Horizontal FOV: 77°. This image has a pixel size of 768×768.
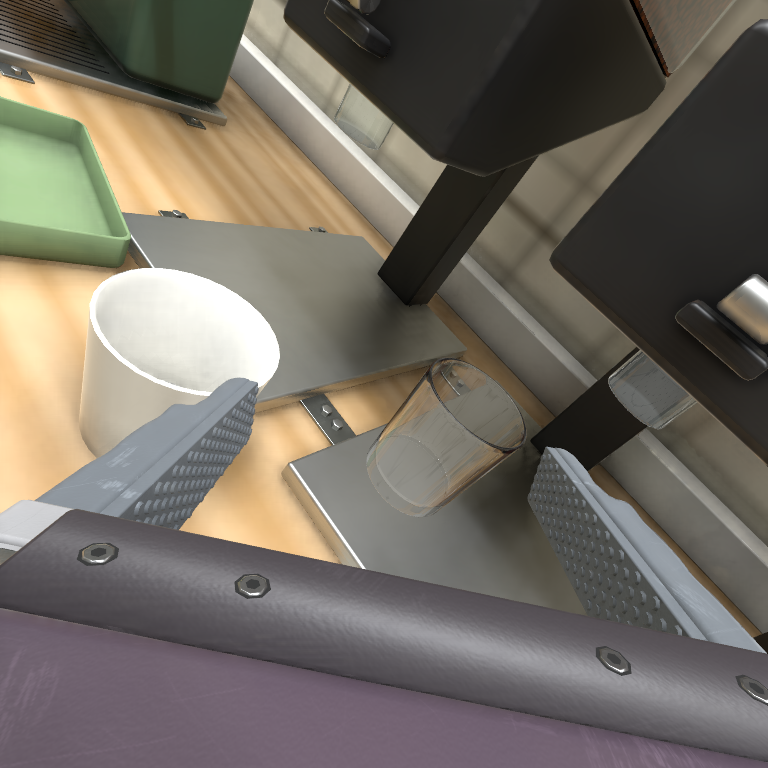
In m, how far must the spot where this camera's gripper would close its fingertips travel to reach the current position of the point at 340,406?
0.23

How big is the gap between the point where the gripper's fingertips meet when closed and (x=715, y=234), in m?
0.17

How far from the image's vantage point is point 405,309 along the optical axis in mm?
570

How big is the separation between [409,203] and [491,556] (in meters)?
0.54

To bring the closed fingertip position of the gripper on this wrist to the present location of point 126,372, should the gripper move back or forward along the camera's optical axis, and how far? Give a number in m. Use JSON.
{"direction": "forward", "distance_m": 0.032}

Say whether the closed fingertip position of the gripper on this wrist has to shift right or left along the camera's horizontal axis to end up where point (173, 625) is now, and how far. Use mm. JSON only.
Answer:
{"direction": "left", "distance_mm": 29}

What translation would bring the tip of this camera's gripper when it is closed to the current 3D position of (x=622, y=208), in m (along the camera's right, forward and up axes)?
(0.112, 0.051, 0.109)

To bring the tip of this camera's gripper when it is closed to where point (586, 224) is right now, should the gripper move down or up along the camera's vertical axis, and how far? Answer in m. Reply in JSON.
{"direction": "up", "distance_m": 0.105}

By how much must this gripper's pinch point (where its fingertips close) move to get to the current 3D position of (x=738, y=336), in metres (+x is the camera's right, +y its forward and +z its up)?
(0.142, 0.014, 0.042)

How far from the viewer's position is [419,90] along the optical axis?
289 mm

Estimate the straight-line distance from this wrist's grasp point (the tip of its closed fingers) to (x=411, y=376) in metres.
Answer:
0.32

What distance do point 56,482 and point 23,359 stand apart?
8.7 cm

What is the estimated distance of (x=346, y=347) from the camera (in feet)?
1.47

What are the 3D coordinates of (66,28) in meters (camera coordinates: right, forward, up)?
(-0.398, 0.599, 0.445)

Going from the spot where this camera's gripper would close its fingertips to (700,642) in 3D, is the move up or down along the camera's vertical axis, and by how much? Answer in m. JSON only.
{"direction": "down", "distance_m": 0.017}

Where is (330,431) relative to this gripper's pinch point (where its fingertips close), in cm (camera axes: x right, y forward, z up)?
(-4.7, 19.3, -1.5)

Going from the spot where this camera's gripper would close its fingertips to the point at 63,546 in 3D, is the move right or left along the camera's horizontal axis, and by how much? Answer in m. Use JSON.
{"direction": "left", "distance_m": 0.047}

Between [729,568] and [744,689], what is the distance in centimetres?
59.5

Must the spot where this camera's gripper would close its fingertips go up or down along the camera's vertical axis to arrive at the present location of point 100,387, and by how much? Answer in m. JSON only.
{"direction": "up", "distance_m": 0.021}

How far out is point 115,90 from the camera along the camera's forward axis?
57.3cm
